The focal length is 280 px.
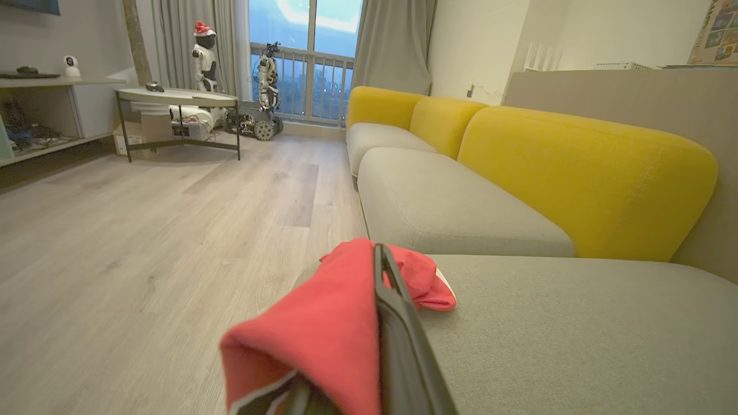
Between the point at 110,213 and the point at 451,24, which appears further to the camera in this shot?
the point at 451,24

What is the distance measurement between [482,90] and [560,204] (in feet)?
4.96

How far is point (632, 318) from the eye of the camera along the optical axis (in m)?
0.50

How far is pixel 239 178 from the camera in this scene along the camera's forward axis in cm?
193.0

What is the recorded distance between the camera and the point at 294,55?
3.59 m

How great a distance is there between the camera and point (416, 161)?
1431mm

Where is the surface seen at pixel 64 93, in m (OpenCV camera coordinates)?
(-1.782, -0.672, 1.615)

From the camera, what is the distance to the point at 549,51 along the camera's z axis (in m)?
1.86

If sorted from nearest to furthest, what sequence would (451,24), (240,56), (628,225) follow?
1. (628,225)
2. (451,24)
3. (240,56)

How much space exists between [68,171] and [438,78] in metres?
3.19

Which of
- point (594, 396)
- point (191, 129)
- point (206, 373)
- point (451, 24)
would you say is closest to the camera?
point (594, 396)

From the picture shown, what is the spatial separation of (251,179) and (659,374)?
79.00 inches

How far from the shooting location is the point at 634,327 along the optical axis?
18.71 inches

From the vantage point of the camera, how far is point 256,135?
10.119 feet

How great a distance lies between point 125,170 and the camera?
1807mm

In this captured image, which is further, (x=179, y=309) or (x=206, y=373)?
(x=179, y=309)

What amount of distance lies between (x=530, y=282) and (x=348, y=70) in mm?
3731

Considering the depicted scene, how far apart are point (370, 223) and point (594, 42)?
1649 mm

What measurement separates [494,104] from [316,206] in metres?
1.44

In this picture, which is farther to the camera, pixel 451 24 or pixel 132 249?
pixel 451 24

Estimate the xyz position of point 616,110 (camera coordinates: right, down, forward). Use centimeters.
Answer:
(96.7, -38.2, 110.4)

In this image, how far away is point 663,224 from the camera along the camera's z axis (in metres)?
0.78

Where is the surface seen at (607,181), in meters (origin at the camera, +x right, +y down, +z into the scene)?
(0.700, -0.079, 0.837)
